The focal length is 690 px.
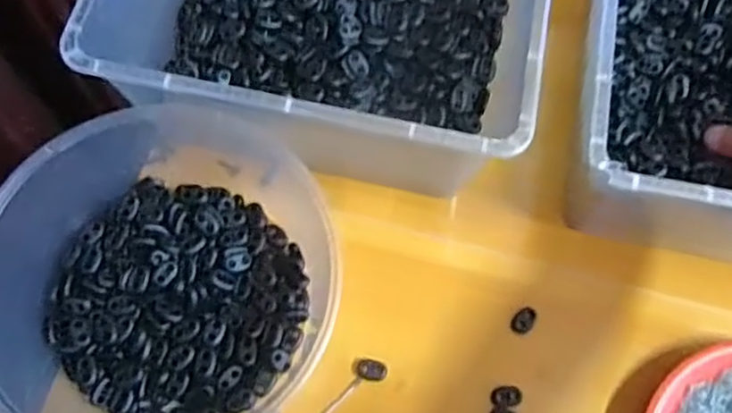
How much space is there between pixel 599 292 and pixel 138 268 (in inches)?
13.59

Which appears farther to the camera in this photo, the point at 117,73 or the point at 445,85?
the point at 445,85

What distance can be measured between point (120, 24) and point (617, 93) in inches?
14.56

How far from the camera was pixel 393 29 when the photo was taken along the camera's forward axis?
1.745 feet

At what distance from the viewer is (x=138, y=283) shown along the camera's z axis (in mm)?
500

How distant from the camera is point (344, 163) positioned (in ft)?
1.720

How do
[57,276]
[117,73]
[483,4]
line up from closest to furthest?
[117,73]
[57,276]
[483,4]

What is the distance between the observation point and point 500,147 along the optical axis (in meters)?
0.420

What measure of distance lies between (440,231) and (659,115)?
0.192 meters

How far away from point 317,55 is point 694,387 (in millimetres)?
368

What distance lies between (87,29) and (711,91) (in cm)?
46.4

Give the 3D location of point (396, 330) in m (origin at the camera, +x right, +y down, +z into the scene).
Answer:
(0.023, 0.092, 0.517)

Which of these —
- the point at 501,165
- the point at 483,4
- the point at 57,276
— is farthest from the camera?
the point at 501,165

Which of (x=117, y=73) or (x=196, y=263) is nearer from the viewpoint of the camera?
(x=117, y=73)

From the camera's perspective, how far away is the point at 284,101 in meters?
0.425

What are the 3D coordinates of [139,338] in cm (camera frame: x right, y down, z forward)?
(-16.0, 9.3, 48.9)

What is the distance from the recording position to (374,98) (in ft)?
1.730

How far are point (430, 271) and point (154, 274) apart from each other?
20.6 cm

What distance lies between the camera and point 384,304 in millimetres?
523

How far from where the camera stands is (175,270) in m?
0.503

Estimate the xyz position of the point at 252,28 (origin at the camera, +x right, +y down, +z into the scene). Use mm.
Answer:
(-89, -139, 541)

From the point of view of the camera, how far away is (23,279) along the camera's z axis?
18.27 inches
